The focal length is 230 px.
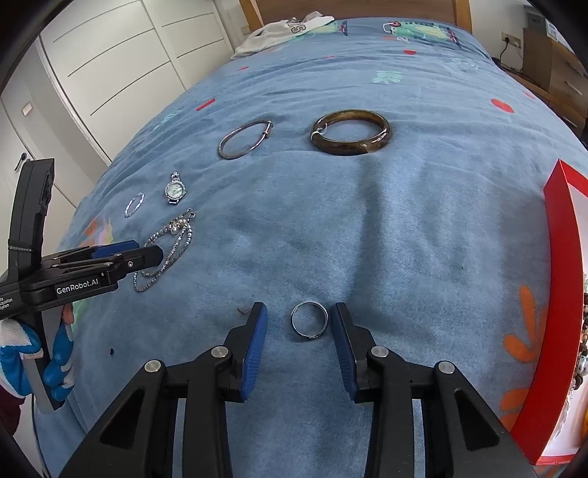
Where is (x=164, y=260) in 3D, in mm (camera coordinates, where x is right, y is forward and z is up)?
(-118, 173, -8)

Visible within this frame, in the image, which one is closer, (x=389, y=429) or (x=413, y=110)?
(x=389, y=429)

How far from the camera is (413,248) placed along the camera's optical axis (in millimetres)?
112

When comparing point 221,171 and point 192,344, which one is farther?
point 221,171

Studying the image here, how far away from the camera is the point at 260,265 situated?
0.137 metres

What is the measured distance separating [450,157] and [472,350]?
147mm

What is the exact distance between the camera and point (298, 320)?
11.2 centimetres

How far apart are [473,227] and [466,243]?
0.016 metres

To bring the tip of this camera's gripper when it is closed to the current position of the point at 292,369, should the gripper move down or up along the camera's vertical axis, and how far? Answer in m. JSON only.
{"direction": "down", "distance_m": 0.022}

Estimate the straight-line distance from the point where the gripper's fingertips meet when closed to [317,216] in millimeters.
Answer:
60

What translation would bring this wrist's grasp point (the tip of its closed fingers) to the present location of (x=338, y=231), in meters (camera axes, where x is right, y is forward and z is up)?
(0.022, 0.001, 0.048)

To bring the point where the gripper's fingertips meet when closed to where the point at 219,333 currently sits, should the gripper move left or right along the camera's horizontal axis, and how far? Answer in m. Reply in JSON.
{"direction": "left", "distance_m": 0.048}

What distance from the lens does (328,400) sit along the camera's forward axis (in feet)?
0.289

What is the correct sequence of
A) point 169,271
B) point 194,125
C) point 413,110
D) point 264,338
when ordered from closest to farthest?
point 264,338 < point 169,271 < point 413,110 < point 194,125

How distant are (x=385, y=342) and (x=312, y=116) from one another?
22.8 cm

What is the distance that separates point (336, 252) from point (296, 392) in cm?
7.7

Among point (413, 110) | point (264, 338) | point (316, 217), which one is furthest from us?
point (413, 110)

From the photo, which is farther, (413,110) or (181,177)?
(181,177)

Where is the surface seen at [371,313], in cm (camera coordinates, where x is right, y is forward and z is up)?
(3.5, 10.2, -3.0)

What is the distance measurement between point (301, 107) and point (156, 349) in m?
0.288

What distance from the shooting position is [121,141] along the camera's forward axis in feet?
2.633

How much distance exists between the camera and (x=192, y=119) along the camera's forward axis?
0.327 metres

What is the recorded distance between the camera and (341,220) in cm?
13.4

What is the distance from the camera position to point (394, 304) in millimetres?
99

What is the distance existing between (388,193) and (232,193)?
0.124 metres

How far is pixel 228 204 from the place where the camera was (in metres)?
0.175

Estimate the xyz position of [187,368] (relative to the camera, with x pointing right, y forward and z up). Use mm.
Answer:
(-39, 64, -41)
